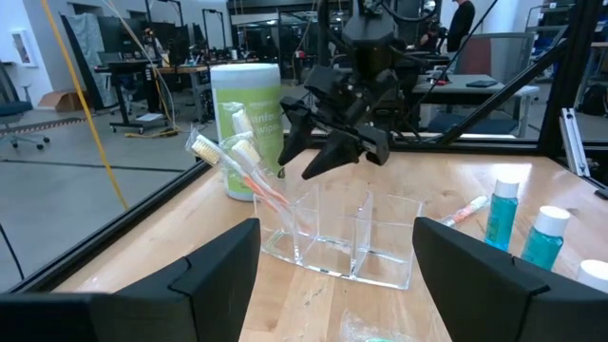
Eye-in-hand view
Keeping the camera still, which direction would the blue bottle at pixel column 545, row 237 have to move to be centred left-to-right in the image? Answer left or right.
left
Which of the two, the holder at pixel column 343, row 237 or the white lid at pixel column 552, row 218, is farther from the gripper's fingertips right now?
holder
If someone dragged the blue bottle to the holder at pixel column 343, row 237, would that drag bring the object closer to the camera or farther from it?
farther
